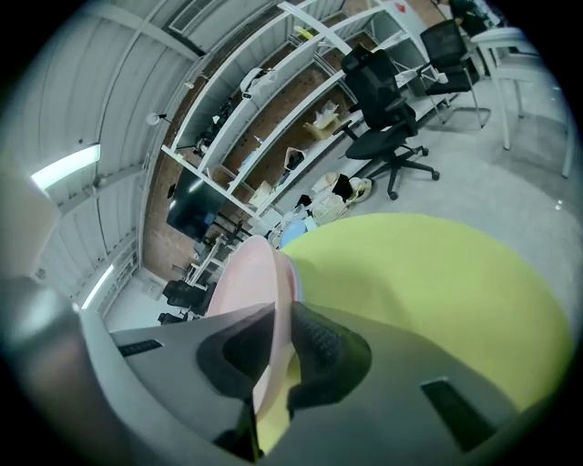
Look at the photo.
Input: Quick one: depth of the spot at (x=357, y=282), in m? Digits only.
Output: 0.14
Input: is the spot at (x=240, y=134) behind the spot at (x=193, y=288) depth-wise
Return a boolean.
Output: False
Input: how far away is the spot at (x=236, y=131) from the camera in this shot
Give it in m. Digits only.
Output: 1.38
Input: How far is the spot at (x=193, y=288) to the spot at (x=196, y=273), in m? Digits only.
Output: 0.51
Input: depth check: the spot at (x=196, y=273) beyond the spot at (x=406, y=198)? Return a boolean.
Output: True
